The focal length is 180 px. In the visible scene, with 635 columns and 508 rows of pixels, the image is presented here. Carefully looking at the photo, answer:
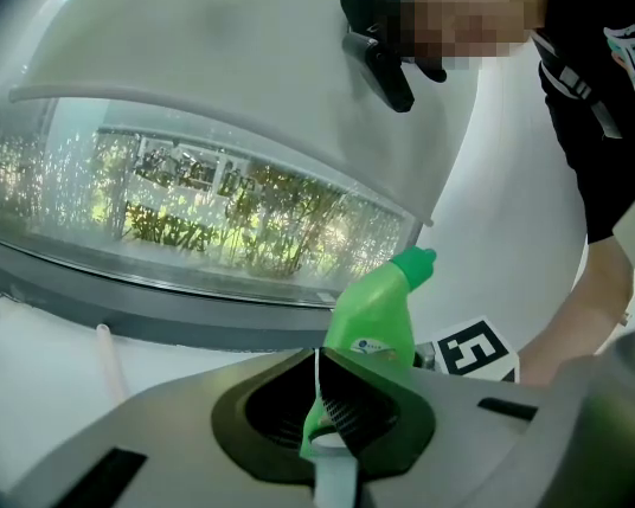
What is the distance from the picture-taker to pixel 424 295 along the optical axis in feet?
1.397

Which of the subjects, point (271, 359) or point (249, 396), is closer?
point (249, 396)

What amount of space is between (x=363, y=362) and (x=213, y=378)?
2.77 inches

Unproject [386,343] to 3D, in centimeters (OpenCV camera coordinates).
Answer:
(5.0, 6.4, 11.4)

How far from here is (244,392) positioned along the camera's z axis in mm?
55

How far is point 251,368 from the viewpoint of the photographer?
0.073m

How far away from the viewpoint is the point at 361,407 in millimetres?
63

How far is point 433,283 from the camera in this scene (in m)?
0.415

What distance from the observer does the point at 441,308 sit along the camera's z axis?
385mm

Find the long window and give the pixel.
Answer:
[174, 204]

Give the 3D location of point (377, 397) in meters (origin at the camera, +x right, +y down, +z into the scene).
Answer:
(0.024, 0.056, 0.056)

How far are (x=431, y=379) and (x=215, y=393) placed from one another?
0.087m

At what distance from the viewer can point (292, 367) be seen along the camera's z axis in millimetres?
79

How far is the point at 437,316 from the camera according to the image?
38.7cm

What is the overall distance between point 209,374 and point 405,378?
3.42 inches

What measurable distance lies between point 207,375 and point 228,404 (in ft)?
0.076

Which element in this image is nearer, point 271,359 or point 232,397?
point 232,397

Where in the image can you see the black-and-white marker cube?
[478,351]

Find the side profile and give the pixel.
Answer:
(373, 315)
